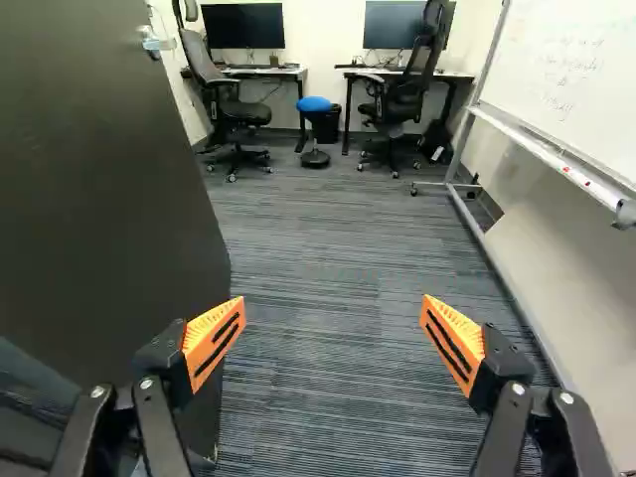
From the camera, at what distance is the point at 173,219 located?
2.313 ft

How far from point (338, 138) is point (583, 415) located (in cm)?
340.5

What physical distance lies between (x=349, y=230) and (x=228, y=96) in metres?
1.737

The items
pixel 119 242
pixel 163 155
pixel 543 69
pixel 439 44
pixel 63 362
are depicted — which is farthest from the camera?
pixel 439 44

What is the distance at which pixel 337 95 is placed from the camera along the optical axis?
2.871 m

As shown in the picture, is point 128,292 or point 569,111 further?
point 569,111

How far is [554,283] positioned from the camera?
39.55 inches

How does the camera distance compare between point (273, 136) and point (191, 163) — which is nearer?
point (191, 163)

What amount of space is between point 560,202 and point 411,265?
28.56 inches

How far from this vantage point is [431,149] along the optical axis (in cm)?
266.2

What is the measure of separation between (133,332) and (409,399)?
0.906 meters

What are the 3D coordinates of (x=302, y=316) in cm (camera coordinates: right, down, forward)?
(-11.7, 32.6, 115.2)

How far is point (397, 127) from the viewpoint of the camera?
88.33 inches

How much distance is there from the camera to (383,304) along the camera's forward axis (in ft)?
3.948

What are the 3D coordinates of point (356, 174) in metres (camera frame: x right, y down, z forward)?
(0.293, -0.745, 2.349)

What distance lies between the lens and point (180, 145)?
2.775ft

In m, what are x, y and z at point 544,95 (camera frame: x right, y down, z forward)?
(0.947, -0.669, 1.003)

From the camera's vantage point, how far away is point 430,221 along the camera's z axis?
175.8 cm

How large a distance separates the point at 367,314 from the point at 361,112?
6.567ft

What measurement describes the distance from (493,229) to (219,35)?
3156 mm

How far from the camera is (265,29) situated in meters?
2.369

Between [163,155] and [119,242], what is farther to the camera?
[163,155]

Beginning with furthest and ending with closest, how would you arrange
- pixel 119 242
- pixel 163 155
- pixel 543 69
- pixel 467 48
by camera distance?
pixel 467 48, pixel 543 69, pixel 163 155, pixel 119 242
